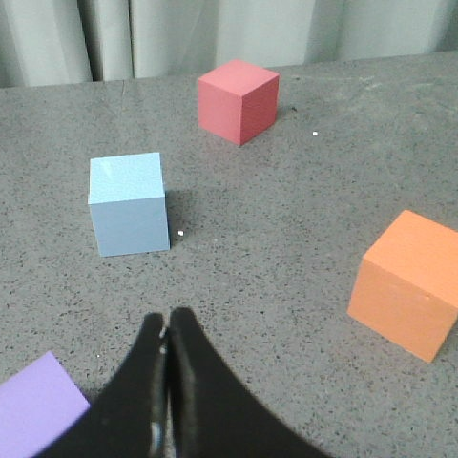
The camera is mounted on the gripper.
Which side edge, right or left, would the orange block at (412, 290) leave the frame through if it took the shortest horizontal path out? right
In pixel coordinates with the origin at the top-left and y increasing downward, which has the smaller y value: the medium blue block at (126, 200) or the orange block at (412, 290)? the medium blue block
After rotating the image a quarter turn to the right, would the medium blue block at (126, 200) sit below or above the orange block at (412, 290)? above
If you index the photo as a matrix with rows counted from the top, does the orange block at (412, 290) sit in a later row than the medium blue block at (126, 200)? yes
